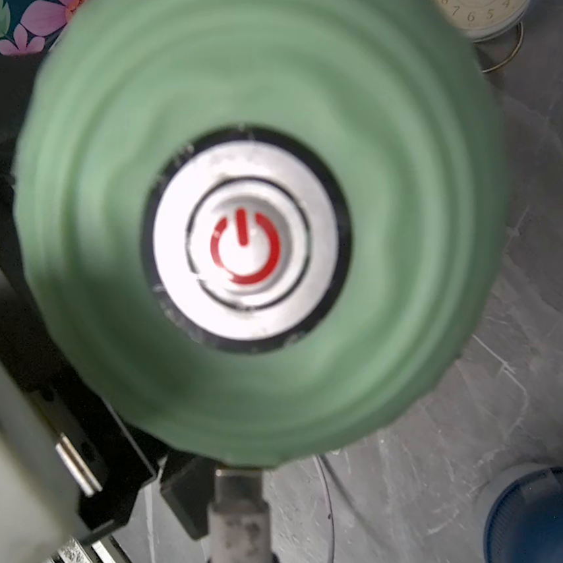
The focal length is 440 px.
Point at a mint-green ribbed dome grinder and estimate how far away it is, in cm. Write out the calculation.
Pixel: (264, 118)
Endpoints: (16, 203), (505, 203)
Size in pixels = 505 - 16 = 489 px
Actual size ≈ 7.5 cm
Depth = focal length × actual size / size in pixels = 440 × 7.5 / 489 = 6.7 cm
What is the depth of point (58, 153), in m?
0.066
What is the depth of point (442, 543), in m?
0.319
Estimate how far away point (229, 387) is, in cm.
7.3
